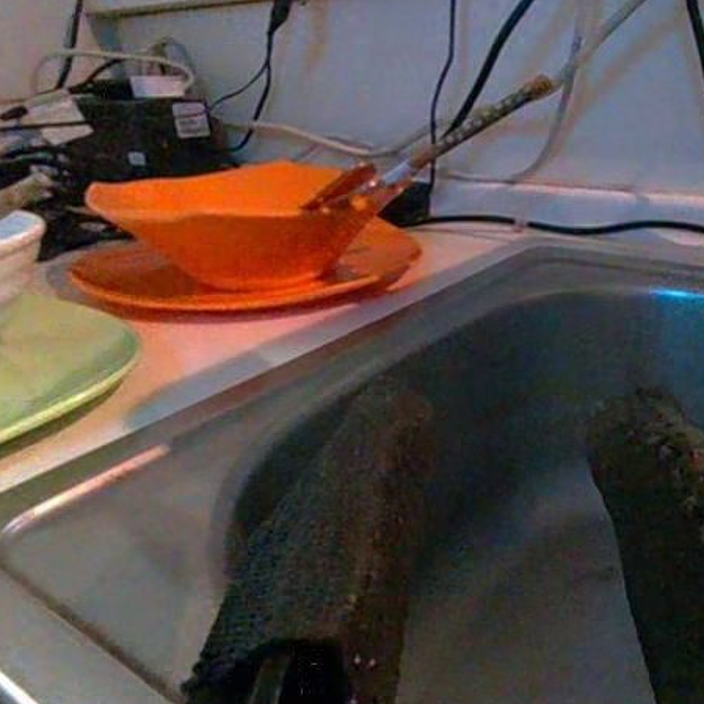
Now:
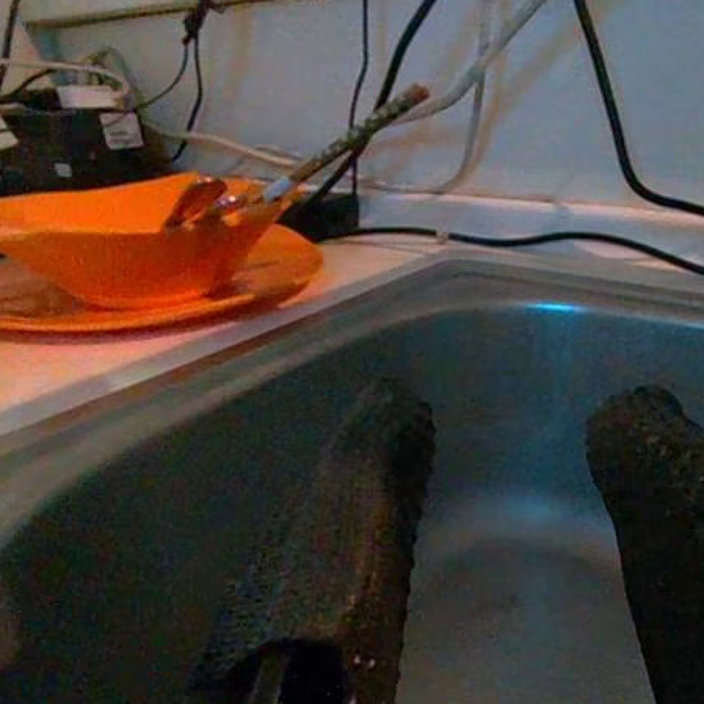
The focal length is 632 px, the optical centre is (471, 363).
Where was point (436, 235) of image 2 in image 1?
[514, 224]
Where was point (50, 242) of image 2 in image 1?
[196, 225]
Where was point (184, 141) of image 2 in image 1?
[250, 131]
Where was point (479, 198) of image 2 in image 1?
[553, 187]
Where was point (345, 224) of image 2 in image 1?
[421, 213]
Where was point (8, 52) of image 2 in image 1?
[74, 42]
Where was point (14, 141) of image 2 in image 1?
[90, 130]
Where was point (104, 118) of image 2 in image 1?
[176, 108]
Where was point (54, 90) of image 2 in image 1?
[125, 80]
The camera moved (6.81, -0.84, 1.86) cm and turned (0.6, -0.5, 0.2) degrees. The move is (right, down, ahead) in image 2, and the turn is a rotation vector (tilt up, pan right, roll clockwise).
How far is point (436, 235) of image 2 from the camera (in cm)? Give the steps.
Match in image 1: (514, 224)
Lens distortion: small
Corrected for the turn = (514, 224) rotated by (-0.6, 0.5, -0.2) degrees = (519, 231)
Shift in x = 519 − 436 = 83 px
Pixels from centre = 519 − 471 = 48 px
Depth = (focal length × move right − pixels from centre × move ahead) ÷ shift = (632 × 6.81 − 48 × 1.86) ÷ 83 = (4303.92 − 89.28) ÷ 83 = 4214.64 ÷ 83 = 50.8 cm
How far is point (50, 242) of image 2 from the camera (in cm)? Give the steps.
Match in image 1: (196, 225)
Lens distortion: small
Corrected for the turn = (196, 225) rotated by (-0.6, 0.5, -0.2) degrees = (203, 233)
Shift in x = 203 − 50 = 153 px
Pixels from centre = 203 − 471 = -268 px
Depth = (focal length × move right − pixels from centre × move ahead) ÷ shift = (632 × 6.81 − (-268) × 1.86) ÷ 153 = (4303.92 − (-498.48)) ÷ 153 = 4802.4 ÷ 153 = 31.4 cm
